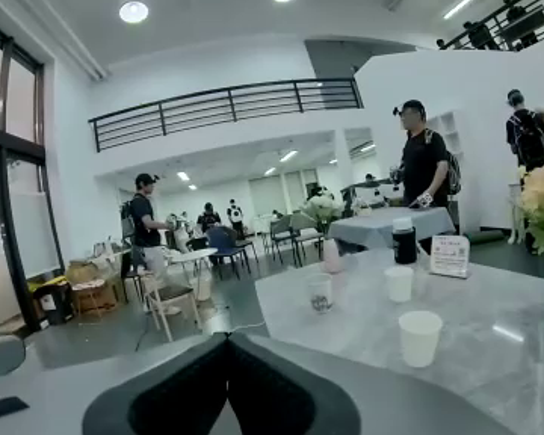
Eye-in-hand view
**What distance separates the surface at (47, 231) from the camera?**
2.56 meters

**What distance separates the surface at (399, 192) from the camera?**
4.11 meters

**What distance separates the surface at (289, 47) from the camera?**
4.76 meters

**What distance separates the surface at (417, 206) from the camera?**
1.75 meters

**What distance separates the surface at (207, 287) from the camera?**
2.73 meters

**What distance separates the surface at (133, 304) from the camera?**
2.80 meters

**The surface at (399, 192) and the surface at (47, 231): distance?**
6.14 meters

